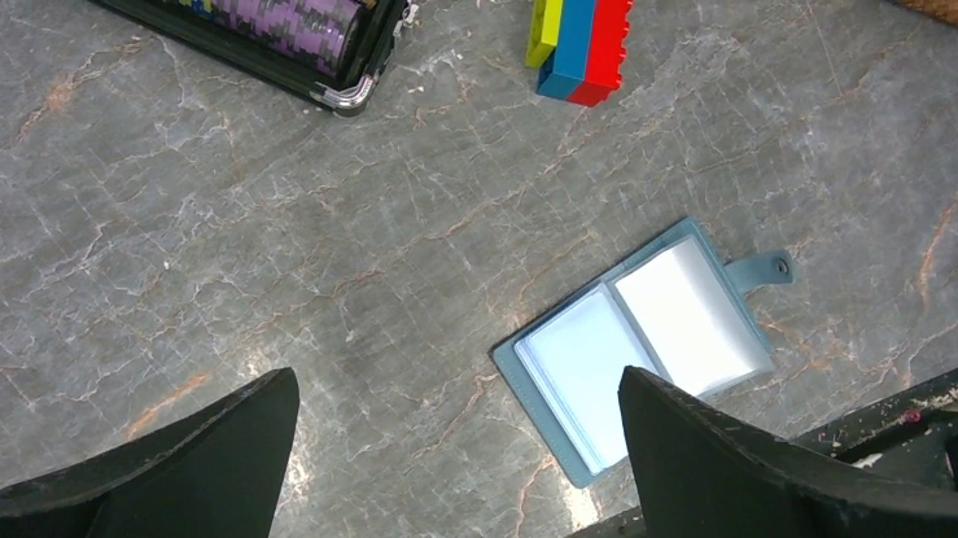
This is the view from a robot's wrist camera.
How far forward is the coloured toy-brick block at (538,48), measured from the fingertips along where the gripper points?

240 mm.

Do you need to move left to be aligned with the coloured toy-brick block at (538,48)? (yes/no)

No.

